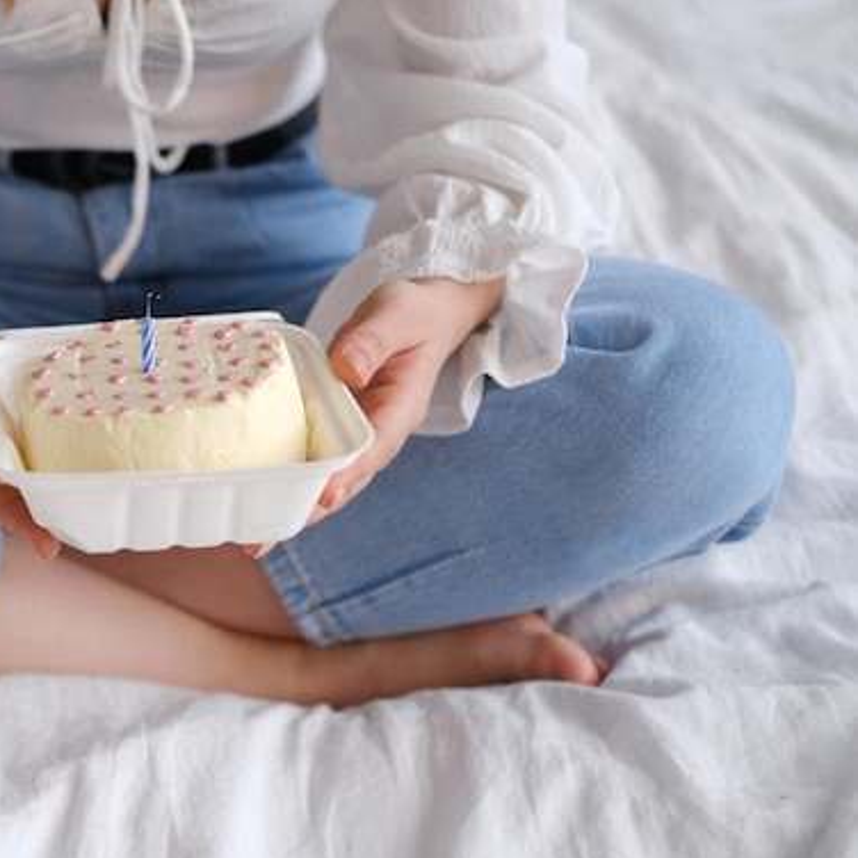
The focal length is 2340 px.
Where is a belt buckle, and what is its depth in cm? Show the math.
Position in the image: (90, 167)
Edge pixels: (49, 170), (133, 167)
Size in pixels = √((133 - 49)² + (170 - 167)²) = 84 px
Physical size ≈ 4.4 cm
Distance from the camera = focal length × physical size / size in pixels = 2340 × 4.4 / 84 = 122.6 cm
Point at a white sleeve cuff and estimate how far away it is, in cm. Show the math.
Position in the image: (500, 336)
Edge pixels: (329, 286), (564, 318)
Size in pixels = √((564 - 329)² + (318 - 286)²) = 237 px
Physical size ≈ 10.8 cm
Distance from the camera = focal length × physical size / size in pixels = 2340 × 10.8 / 237 = 106.6 cm
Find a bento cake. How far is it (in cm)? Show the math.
Position in the image: (163, 402)
Edge pixels: (21, 407), (300, 393)
Size in pixels = √((300 - 21)² + (407 - 393)²) = 279 px
Physical size ≈ 10.8 cm
Distance from the camera = focal length × physical size / size in pixels = 2340 × 10.8 / 279 = 90.6 cm
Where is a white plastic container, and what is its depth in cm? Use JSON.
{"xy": [163, 491], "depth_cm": 88.7}
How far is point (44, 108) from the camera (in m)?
1.22
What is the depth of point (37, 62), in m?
1.19
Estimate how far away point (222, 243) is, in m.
1.24
